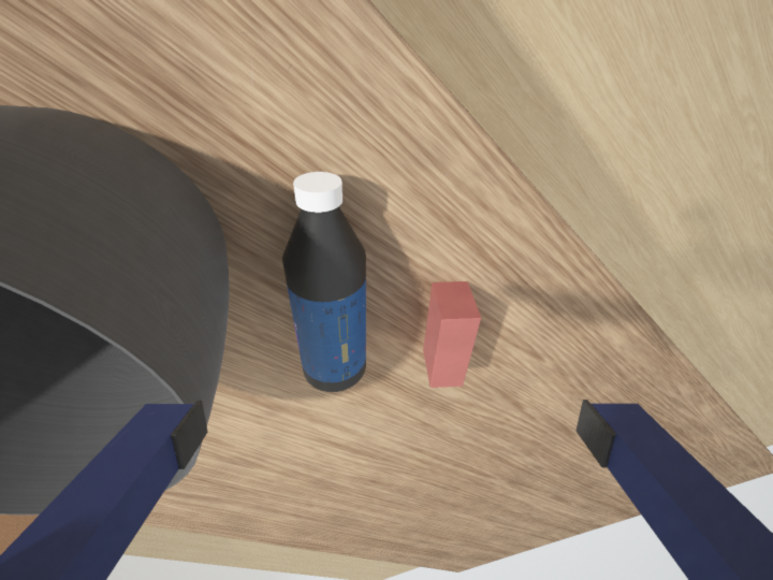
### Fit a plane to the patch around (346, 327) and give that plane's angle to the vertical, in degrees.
62

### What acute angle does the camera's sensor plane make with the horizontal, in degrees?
41

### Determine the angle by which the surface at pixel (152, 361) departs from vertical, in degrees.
0

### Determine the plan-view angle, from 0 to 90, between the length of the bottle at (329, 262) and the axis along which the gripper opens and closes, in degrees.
88

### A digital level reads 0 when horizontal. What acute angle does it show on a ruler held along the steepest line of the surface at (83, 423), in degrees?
84

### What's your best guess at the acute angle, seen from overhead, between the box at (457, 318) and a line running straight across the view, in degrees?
89

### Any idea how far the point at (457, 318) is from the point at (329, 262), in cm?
12

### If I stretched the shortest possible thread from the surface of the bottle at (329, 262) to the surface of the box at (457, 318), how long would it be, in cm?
6

